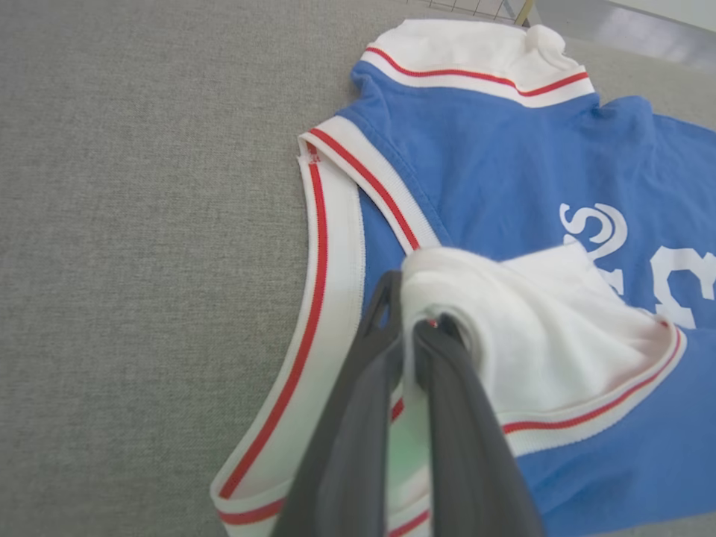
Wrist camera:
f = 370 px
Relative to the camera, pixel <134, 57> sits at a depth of 20.3 cm.
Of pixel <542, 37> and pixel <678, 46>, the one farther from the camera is pixel <678, 46>.
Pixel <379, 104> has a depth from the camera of 19.9 cm.
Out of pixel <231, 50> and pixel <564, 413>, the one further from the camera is pixel <231, 50>.
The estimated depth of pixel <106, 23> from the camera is 21.2 cm.
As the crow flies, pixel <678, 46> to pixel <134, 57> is 143.7 cm.
